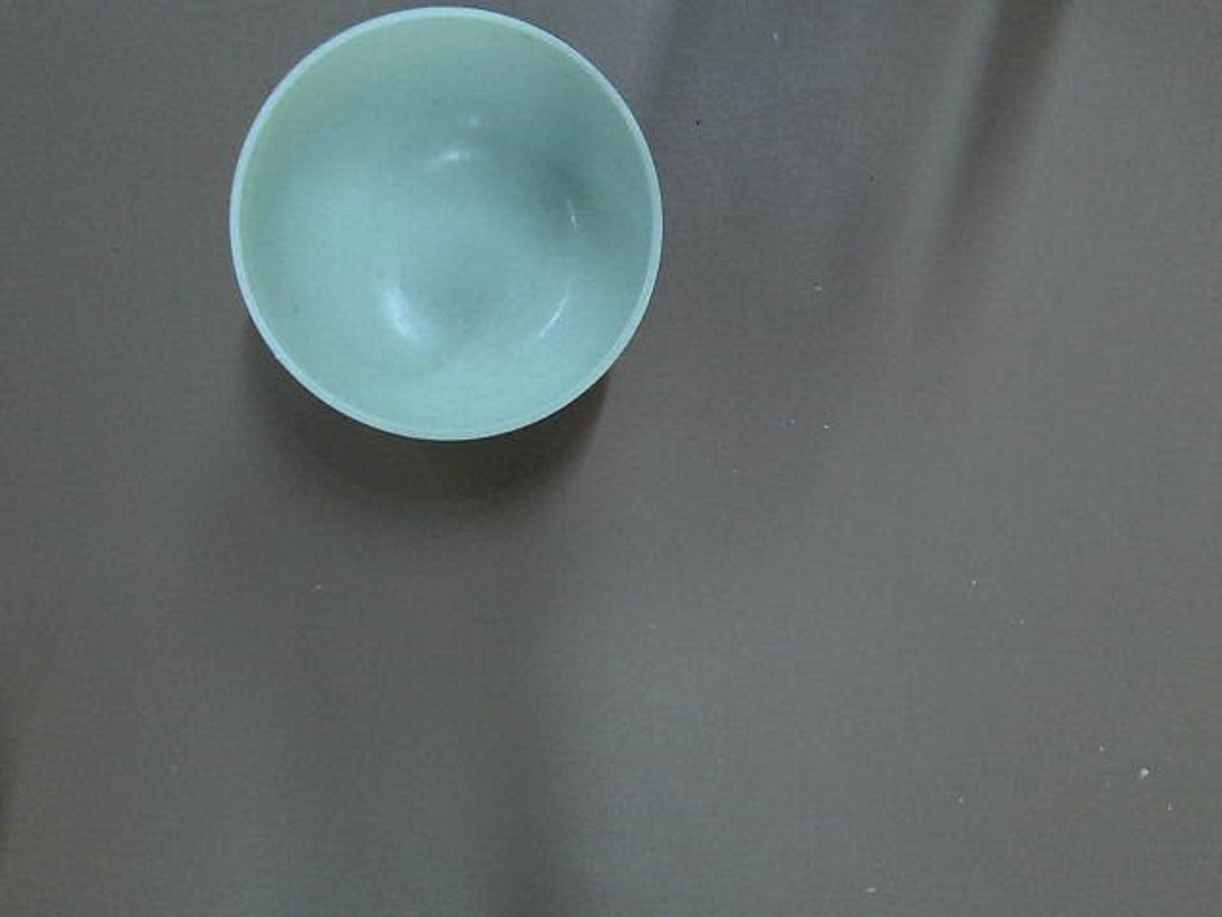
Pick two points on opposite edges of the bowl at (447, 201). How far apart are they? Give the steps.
Physical span ≈ 13.5 cm
Opposite edges: (230, 223), (661, 223)
Span in the image = 661 - 230 = 431 px
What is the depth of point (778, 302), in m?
0.34
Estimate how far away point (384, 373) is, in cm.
31.3
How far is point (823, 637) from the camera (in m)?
0.34
